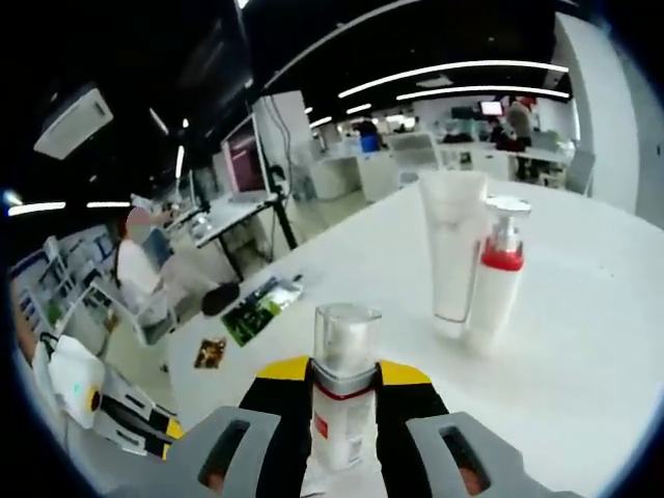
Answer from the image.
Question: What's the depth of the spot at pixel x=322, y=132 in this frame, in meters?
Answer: 3.811 m.

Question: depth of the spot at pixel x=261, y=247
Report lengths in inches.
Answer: 79.2 in.

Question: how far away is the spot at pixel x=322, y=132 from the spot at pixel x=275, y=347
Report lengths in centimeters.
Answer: 443.1 cm.

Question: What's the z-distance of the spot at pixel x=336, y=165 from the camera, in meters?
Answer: 3.239 m.

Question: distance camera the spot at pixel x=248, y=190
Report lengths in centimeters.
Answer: 62.4 cm.

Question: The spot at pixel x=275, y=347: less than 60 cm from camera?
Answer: Yes.

